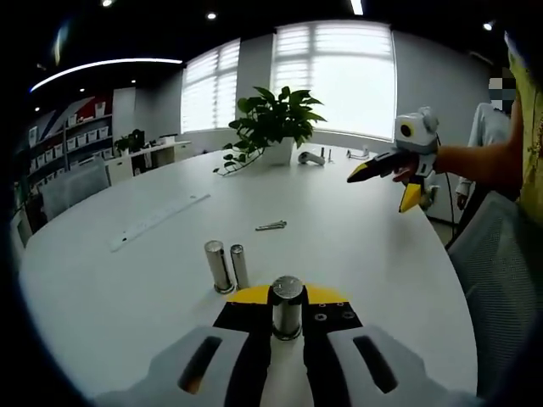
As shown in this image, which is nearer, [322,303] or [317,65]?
[322,303]

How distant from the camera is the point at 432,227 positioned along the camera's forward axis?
1.042 ft

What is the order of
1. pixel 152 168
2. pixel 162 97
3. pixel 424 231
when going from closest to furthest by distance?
1. pixel 424 231
2. pixel 152 168
3. pixel 162 97

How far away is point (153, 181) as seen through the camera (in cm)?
56.8

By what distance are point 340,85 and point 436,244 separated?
2.278m

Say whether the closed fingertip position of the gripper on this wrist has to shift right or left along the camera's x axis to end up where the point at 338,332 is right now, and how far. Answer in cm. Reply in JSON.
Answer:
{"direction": "right", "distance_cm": 1.7}

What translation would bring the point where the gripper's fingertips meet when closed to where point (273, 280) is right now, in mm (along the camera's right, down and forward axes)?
(-18, 33, 93)

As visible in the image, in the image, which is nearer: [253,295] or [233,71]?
[253,295]

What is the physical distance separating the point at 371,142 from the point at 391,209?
189.5cm

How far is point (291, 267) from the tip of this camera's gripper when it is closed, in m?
0.117

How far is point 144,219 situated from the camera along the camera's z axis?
316mm

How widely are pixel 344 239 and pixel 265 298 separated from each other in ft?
0.744

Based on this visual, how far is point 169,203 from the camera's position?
394 millimetres

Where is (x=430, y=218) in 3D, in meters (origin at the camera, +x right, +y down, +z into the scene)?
(2.009, 0.162, 1.871)

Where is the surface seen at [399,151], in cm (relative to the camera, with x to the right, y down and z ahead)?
(21.0, -10.2, 27.0)

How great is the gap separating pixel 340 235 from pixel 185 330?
0.899ft

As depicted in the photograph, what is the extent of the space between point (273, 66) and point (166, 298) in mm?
2855

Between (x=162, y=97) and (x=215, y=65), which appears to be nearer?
(x=215, y=65)

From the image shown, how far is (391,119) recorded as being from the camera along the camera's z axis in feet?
5.675

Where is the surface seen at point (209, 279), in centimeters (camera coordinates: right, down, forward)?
(-9.5, 9.3, 20.0)

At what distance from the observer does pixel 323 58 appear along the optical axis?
1.738 metres

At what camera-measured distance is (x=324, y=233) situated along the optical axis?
0.306 meters

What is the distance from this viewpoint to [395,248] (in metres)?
0.263

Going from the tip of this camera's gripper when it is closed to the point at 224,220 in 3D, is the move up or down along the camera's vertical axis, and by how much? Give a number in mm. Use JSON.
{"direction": "up", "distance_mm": 32}

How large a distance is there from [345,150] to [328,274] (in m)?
1.486

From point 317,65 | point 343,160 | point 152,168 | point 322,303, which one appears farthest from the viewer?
point 152,168

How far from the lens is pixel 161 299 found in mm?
156
